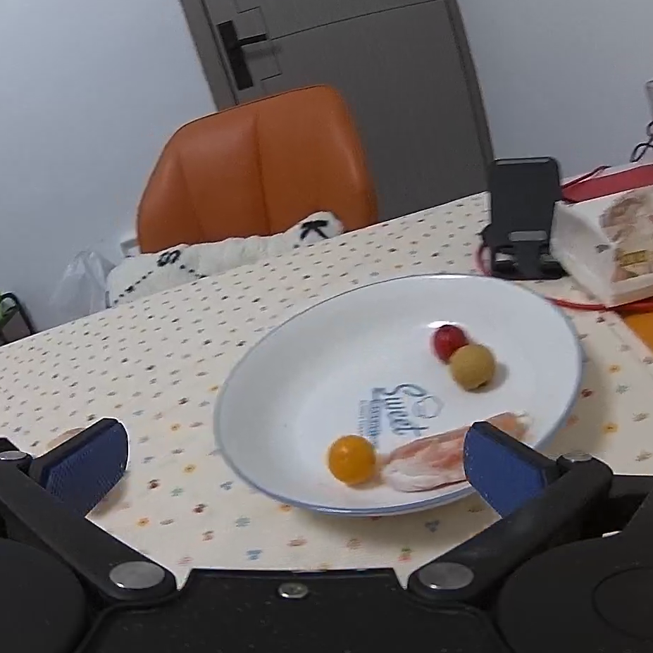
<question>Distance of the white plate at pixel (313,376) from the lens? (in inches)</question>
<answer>Close to 14 in.</answer>
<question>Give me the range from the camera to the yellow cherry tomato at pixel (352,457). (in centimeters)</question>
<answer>Somewhere near 25 cm.</answer>
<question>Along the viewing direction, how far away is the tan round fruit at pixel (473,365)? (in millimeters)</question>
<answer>It's 282 mm away.</answer>
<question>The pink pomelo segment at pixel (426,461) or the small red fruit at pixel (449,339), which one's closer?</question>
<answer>The pink pomelo segment, by the look of it.</answer>
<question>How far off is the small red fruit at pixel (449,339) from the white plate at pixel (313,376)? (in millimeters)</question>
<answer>About 92 mm apart.</answer>
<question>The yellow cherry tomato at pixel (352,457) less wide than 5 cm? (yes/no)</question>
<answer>Yes.</answer>
